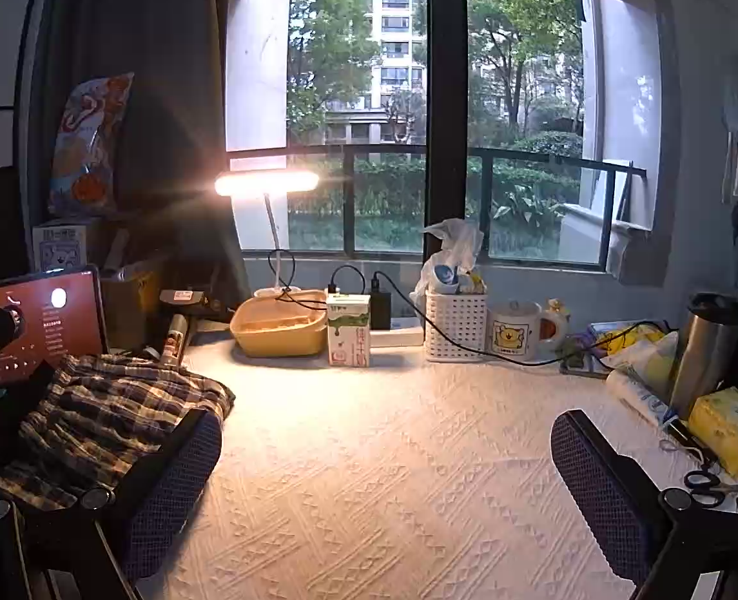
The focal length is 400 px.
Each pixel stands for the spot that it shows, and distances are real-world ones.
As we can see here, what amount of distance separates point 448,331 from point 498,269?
1620mm

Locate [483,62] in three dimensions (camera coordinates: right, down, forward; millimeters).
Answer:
(680, -1454, 2034)

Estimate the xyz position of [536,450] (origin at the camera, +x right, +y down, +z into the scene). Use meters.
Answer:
(0.196, 0.179, 0.415)

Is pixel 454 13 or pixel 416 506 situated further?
pixel 454 13

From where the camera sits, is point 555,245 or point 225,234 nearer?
point 225,234

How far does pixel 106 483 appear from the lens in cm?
31.4

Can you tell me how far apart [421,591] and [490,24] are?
2.662 m

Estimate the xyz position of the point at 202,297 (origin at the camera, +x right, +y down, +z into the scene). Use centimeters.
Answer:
(-27.9, -0.4, 62.5)

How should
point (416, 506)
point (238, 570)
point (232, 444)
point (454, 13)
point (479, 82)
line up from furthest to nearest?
point (479, 82)
point (454, 13)
point (232, 444)
point (416, 506)
point (238, 570)

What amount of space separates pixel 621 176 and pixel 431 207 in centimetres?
201.3

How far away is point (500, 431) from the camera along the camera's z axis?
456 mm

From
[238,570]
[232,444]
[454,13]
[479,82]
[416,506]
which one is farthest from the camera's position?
[479,82]

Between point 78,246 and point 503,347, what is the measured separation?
0.768 meters

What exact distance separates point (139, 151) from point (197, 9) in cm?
30.1

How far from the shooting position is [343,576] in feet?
0.895

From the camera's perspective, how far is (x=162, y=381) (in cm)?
46.7

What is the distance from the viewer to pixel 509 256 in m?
2.255

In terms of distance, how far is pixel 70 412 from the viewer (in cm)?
37.0

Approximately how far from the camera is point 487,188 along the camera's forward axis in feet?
6.871

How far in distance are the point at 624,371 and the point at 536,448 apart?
188 mm

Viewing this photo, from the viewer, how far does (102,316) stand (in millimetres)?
559

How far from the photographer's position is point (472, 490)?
14.46 inches

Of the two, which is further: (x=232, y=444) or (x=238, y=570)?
(x=232, y=444)
